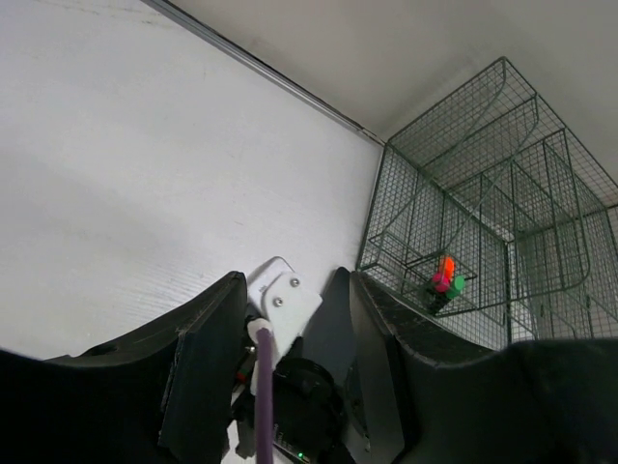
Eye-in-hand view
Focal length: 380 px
In the real scene, the spot at <207, 403> and the spot at <555, 71> are separated by 69.0 cm, point to point.
The distance from the camera to the spot at <200, 308> comes out to 10.2 cm.
Judging by eye, the spot at <305, 338> is 47.1 cm from the camera.
A string stretched from the spot at <173, 225> to the spot at <200, 308> would measure 35.9 cm.
